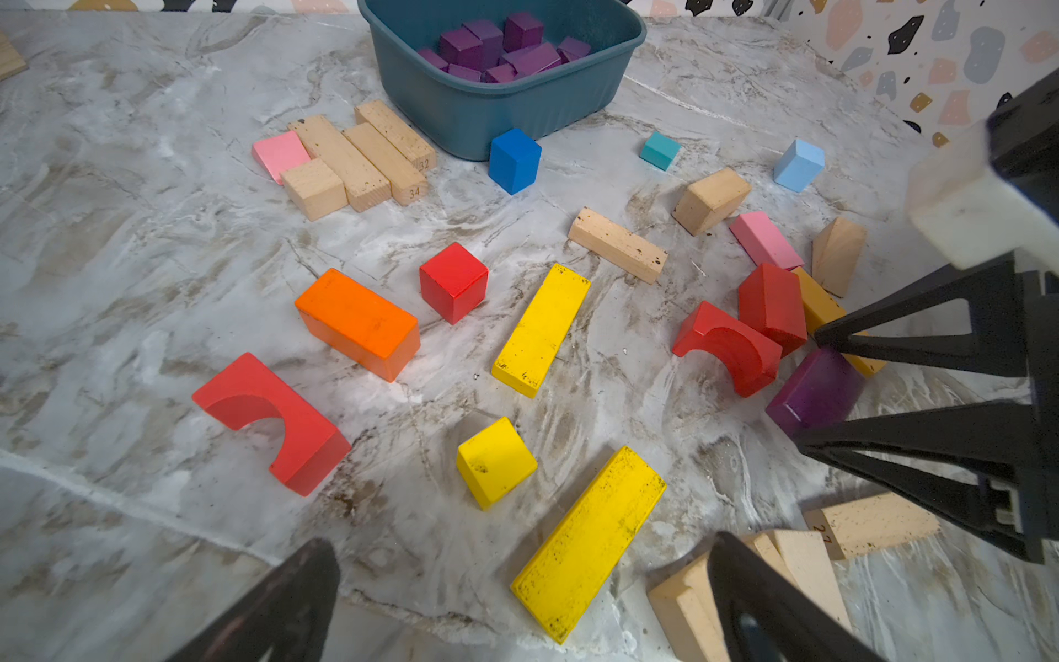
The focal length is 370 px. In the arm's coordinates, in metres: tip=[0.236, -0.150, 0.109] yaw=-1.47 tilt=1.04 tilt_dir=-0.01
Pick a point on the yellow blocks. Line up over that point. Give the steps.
Yellow blocks: pixel (589, 539)
Going straight down, the gripper lands at: (486, 570)
Error right in the image ≈ 0.046 m
Error up in the image ≈ 0.011 m
Image right, in the arm's axes = (cos(yaw), sin(yaw)) = (cos(-1.47), sin(-1.47)) = (0.101, -0.995)
Image up, in the arm's axes = (-sin(yaw), cos(yaw)) = (0.995, 0.101)
Move = error right * image right + error up * image up = 0.046 * (0.101, -0.995) + 0.011 * (0.995, 0.101) = (0.016, -0.045) m
New position = tip + move = (0.236, -0.150) + (0.016, -0.045) = (0.252, -0.195) m
Length of the move = sqrt(0.016^2 + (-0.045)^2) = 0.048 m
Lined up to begin with (within 0.02 m)? 0.048 >= 0.02, so no
